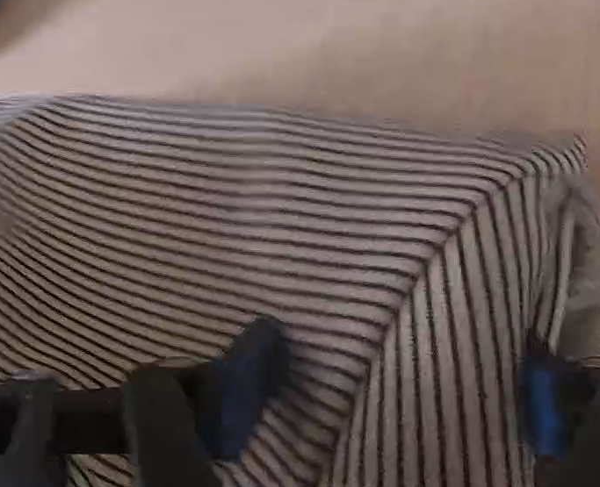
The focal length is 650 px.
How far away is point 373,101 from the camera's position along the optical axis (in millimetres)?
232

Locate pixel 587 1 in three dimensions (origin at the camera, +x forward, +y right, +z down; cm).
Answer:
(22.3, 10.9, -9.2)

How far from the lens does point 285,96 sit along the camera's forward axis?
25.0 cm

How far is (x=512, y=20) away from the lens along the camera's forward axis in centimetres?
23.1

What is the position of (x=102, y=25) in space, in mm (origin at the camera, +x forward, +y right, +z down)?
(335, -110, -115)

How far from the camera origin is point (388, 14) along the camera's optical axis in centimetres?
25.7

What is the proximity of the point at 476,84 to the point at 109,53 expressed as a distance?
0.190 m

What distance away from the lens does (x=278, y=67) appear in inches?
10.29

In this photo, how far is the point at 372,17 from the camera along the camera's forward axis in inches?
10.22

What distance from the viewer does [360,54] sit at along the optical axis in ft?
0.816

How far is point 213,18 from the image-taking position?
0.299m

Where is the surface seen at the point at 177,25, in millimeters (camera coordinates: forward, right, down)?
(307, -62, -105)

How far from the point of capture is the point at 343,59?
25.0 cm
